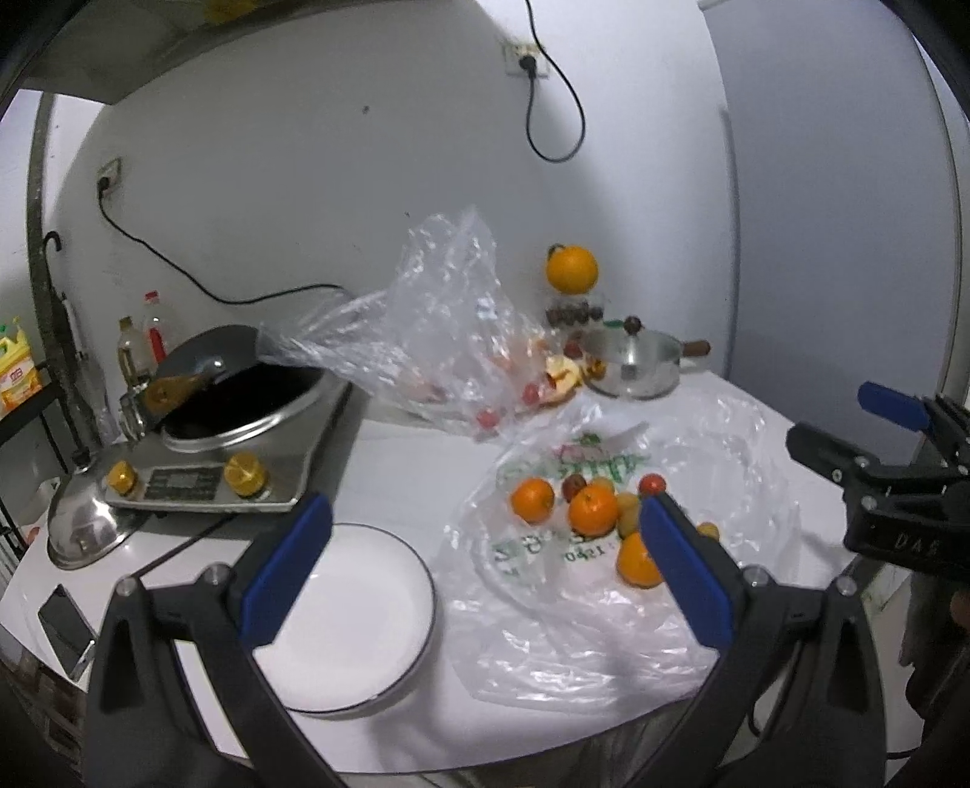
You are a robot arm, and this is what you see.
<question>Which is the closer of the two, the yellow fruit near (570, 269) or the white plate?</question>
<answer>the white plate</answer>
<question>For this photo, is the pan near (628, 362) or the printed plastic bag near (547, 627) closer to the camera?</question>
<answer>the printed plastic bag</answer>
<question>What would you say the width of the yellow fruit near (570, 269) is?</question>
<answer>approx. 9.6 cm</answer>
